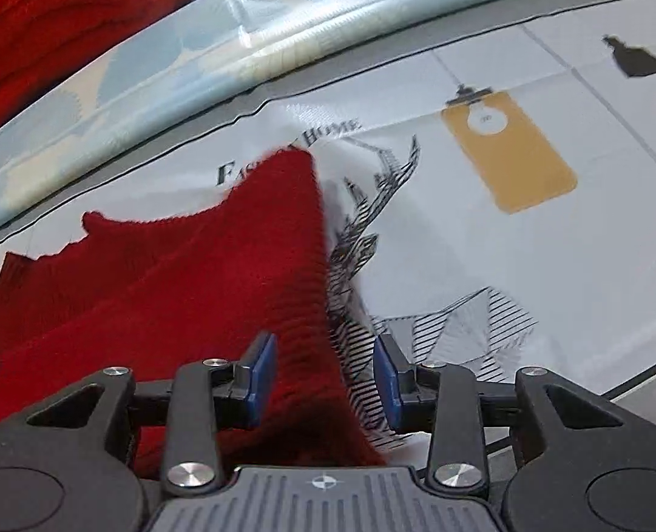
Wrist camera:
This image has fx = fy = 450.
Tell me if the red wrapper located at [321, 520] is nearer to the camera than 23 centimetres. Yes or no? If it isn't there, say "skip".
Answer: skip
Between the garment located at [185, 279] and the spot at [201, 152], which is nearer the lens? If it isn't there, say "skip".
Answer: The garment located at [185, 279], I think.
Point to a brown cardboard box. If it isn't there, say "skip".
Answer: skip
